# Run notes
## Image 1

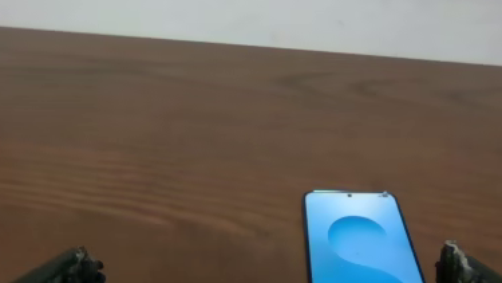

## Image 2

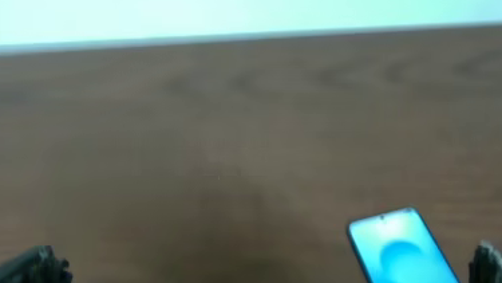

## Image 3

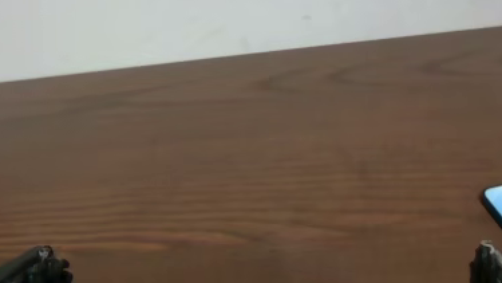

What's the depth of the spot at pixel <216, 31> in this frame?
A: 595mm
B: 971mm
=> A
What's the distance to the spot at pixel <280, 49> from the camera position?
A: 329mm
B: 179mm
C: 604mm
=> C
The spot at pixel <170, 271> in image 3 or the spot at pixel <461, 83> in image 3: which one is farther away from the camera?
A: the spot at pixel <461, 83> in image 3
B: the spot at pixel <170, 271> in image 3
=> A
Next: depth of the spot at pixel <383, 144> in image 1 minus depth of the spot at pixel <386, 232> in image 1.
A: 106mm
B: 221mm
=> A
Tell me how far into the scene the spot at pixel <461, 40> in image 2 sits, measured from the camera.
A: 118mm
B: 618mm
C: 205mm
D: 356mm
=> B
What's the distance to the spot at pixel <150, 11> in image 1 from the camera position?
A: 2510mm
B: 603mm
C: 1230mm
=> B
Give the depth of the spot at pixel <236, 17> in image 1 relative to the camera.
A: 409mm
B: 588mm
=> B
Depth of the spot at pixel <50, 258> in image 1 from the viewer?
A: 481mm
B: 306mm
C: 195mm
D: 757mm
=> B
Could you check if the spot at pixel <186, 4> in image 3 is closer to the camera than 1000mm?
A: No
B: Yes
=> B
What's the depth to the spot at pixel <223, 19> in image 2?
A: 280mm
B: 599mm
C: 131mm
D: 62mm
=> B
